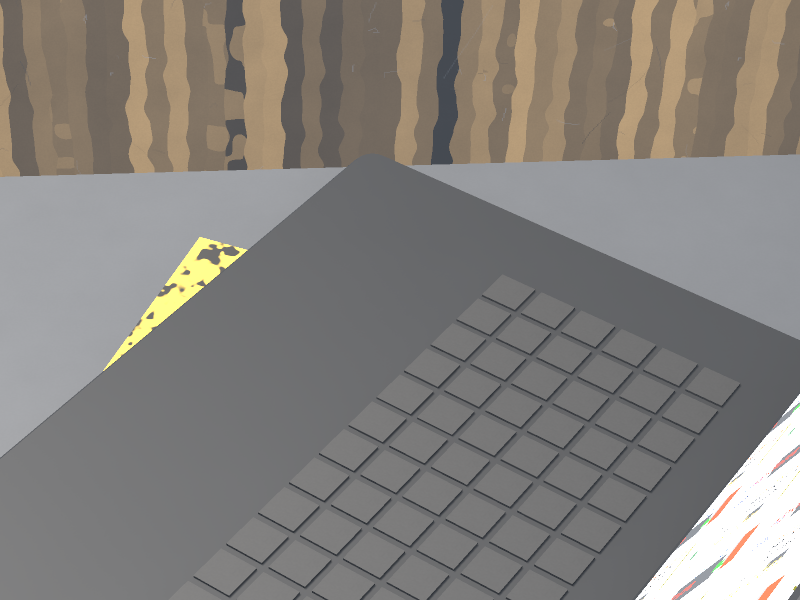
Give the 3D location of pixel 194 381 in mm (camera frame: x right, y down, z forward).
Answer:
(-80, 32, 831)

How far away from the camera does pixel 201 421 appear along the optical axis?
81.4cm

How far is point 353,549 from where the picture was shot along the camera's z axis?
30.16 inches

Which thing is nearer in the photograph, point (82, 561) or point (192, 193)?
point (82, 561)

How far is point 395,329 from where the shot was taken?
858mm

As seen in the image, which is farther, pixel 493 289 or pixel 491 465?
pixel 493 289

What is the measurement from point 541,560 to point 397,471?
0.220 feet

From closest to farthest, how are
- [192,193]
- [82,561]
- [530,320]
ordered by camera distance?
1. [82,561]
2. [530,320]
3. [192,193]

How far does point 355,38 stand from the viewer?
1008mm

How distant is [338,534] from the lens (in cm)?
77.1

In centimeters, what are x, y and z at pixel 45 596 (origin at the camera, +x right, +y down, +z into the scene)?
(-12.4, 10.4, 74.5)

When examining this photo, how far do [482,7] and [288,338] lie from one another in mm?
231

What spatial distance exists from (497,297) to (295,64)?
200 millimetres

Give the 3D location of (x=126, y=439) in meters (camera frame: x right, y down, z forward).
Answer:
(-0.103, 0.053, 0.805)

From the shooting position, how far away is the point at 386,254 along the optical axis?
894 mm

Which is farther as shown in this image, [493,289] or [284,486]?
[493,289]

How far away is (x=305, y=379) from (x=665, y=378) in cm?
14.2

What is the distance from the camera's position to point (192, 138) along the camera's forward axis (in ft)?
3.404

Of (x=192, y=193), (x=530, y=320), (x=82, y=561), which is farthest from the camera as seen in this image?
(x=192, y=193)

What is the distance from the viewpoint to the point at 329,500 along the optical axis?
785mm

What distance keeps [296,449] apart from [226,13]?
10.63 inches

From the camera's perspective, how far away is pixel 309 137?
1044mm

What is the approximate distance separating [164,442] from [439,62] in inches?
11.60
